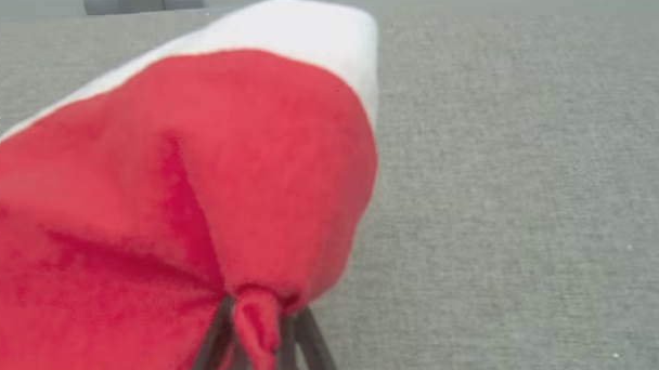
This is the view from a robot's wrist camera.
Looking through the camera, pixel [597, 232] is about 19.4 centimeters away.
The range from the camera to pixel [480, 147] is 22.1 centimeters.
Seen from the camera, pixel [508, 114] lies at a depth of 23.6 centimeters.
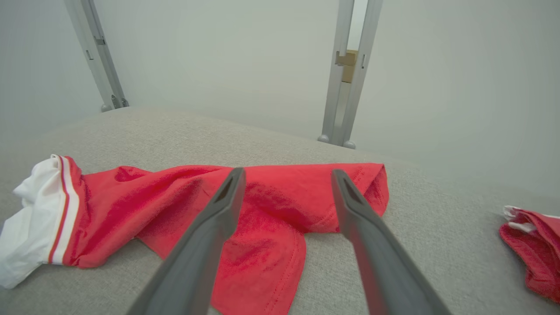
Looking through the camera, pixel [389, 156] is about 69.0 centimeters away.
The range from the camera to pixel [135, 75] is 93.8 centimeters.
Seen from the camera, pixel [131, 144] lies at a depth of 39.5 centimeters.
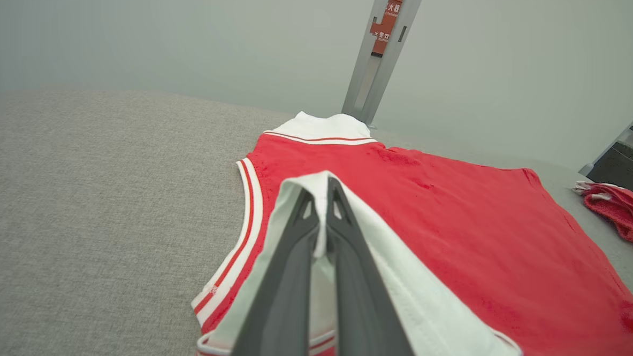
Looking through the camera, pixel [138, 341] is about 14.8 centimeters away.
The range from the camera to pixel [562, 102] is 76.7 centimeters.
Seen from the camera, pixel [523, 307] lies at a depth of 22.2 centimeters.
